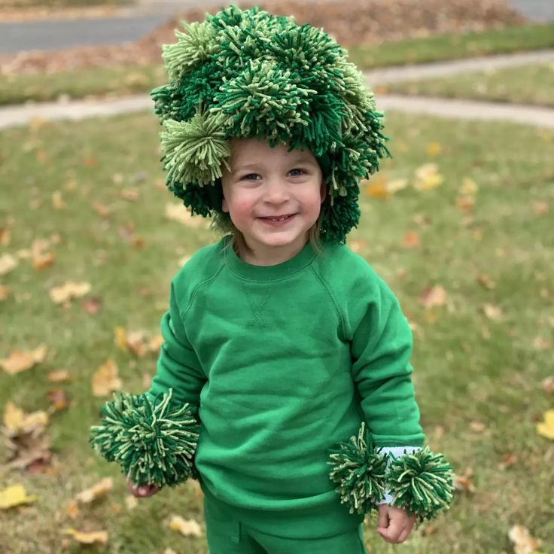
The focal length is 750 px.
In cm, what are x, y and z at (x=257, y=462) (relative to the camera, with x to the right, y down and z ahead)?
(-4, 40, 163)

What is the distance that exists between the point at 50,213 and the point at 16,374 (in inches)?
75.0

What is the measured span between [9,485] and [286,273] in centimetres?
156

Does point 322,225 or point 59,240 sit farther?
point 59,240

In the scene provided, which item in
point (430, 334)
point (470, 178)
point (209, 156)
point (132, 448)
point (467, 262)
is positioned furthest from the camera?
point (470, 178)

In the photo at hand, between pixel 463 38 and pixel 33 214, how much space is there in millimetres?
7750

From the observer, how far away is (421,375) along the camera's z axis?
3092 millimetres

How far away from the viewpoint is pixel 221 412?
1.68 meters

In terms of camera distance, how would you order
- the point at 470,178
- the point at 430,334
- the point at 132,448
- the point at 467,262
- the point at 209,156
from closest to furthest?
the point at 209,156 → the point at 132,448 → the point at 430,334 → the point at 467,262 → the point at 470,178

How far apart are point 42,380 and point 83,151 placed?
10.9ft

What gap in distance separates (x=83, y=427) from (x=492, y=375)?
5.40ft

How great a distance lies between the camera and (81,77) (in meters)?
8.85

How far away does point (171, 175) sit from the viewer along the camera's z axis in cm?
158

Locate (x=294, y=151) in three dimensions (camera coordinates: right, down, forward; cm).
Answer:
(4, -25, 150)

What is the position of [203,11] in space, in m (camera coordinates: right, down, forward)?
(-1.20, -4.35, 12.28)

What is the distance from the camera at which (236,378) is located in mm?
1640

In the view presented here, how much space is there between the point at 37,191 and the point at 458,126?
347cm

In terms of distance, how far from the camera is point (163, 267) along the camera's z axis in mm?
4141

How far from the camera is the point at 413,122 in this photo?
659 centimetres

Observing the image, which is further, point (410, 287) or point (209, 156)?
point (410, 287)

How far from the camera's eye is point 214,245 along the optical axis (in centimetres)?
180

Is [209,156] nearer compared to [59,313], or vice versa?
[209,156]

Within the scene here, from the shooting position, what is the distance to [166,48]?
62.4 inches
